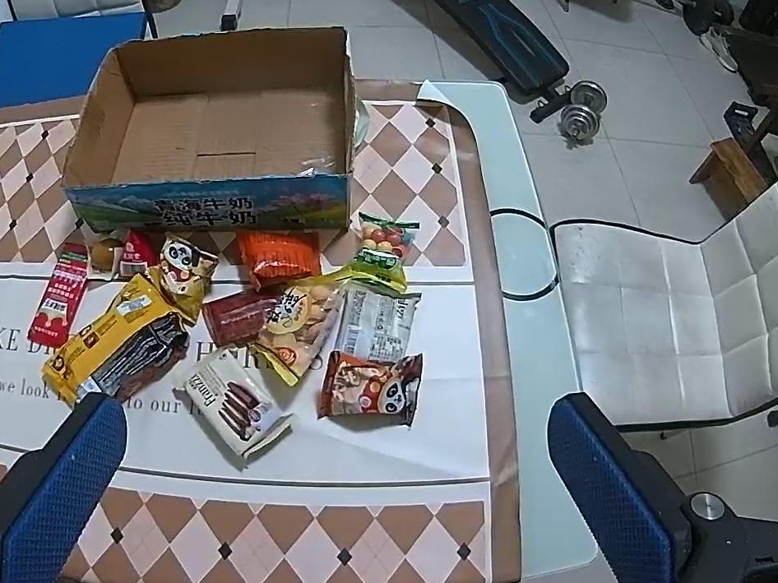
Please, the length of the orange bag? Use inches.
3.5 in
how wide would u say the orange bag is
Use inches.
2.2 in
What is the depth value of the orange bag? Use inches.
21.5 in
